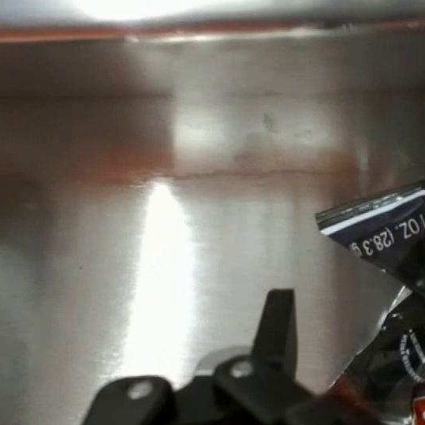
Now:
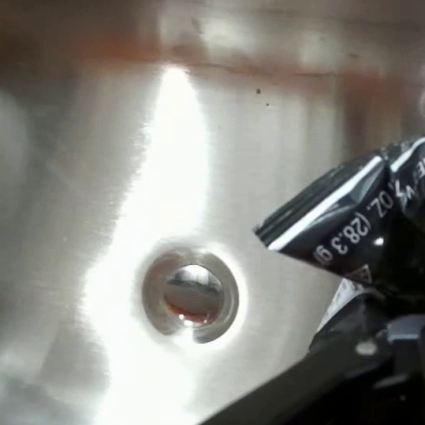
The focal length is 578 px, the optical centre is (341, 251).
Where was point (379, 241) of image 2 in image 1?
moved
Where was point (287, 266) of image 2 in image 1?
out of view
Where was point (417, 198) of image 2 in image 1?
moved
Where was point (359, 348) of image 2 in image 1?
on the gripper
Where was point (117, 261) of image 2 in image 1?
out of view
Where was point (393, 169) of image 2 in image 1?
moved
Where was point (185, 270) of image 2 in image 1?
out of view
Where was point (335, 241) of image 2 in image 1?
moved
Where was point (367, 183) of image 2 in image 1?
moved
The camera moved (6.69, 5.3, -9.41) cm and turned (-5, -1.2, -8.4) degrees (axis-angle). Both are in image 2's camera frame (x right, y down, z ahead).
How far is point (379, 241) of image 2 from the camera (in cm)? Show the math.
In image 1: it moved, so can't triangulate
Depth: about 14.7 cm
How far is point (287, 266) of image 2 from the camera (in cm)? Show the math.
In image 1: out of view, so can't triangulate
Depth: about 36.1 cm
